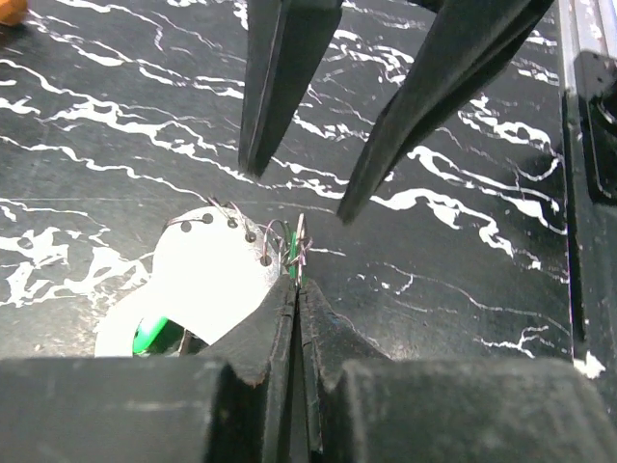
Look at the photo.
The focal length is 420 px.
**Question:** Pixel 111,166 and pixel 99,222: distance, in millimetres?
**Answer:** 41 mm

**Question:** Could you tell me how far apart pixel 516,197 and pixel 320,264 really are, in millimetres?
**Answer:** 147 mm

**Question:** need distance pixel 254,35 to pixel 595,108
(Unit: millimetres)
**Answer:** 334 mm

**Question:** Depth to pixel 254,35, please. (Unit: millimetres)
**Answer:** 111 mm

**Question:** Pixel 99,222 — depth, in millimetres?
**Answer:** 219 mm

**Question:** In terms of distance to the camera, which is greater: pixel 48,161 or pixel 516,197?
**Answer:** pixel 516,197

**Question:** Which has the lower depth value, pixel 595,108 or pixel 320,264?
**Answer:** pixel 320,264

